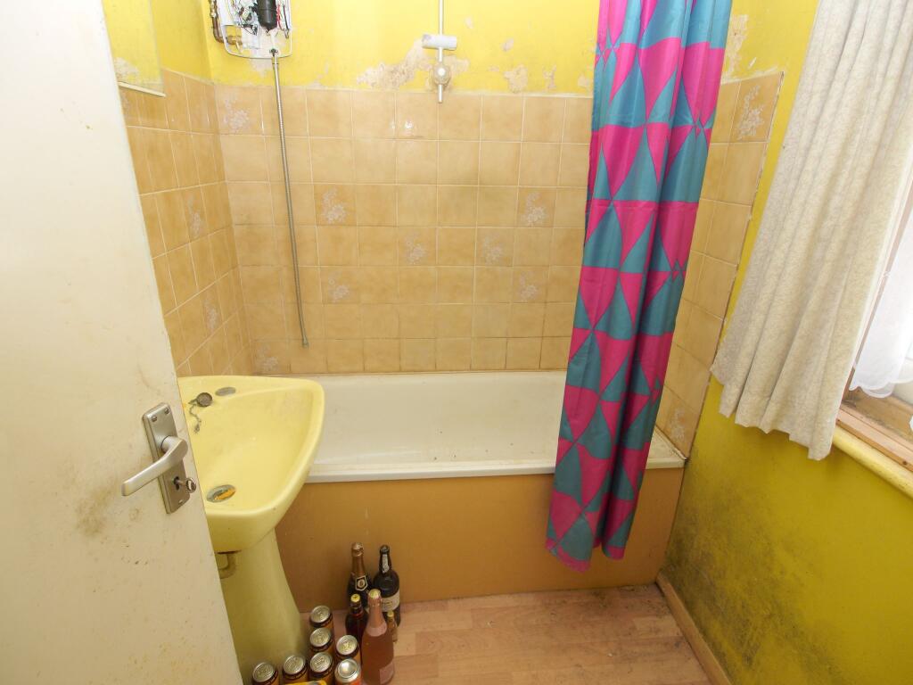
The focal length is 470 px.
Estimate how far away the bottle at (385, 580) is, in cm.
146.8
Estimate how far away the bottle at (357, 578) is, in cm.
146.8
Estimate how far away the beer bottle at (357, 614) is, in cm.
139.2
